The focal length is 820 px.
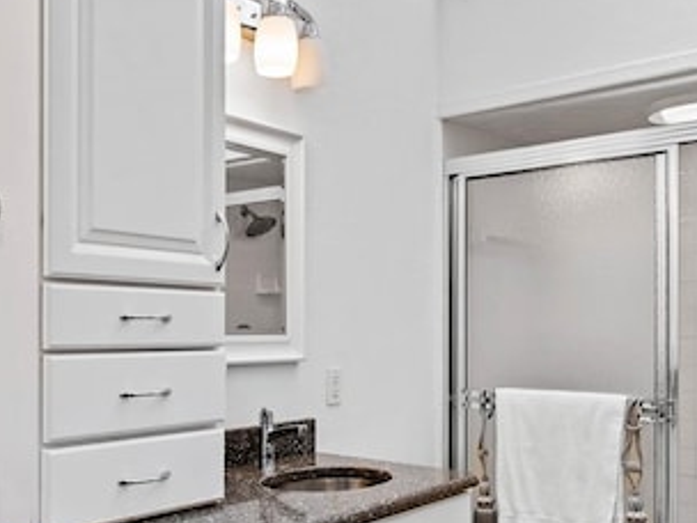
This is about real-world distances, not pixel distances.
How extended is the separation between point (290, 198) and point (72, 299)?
1077mm

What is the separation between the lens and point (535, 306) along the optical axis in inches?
118

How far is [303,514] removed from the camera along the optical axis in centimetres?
164

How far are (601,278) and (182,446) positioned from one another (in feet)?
5.77

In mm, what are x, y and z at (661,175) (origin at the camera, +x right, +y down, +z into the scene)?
(990, -270, 2805)

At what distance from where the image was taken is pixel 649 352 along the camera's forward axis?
279 cm

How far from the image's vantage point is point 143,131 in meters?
1.60

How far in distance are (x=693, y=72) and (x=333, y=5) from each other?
1.12 metres

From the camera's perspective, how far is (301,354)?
242 centimetres

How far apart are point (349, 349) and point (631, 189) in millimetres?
1080

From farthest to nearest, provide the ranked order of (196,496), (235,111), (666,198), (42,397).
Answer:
(666,198) → (235,111) → (196,496) → (42,397)

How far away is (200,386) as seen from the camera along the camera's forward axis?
5.59ft

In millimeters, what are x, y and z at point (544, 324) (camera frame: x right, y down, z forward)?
(677, 227, 2988)

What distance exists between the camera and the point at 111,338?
59.7 inches

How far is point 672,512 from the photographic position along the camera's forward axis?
273cm

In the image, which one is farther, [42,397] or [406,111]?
[406,111]

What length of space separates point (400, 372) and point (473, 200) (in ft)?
2.34

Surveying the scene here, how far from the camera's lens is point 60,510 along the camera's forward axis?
1385mm

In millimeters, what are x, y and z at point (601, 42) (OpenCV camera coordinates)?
(820, -716, 2880)

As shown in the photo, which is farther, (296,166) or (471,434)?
(471,434)

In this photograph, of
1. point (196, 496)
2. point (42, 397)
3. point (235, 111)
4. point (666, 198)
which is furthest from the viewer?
point (666, 198)

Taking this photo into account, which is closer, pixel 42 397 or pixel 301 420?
pixel 42 397

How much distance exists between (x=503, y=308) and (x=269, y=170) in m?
1.12
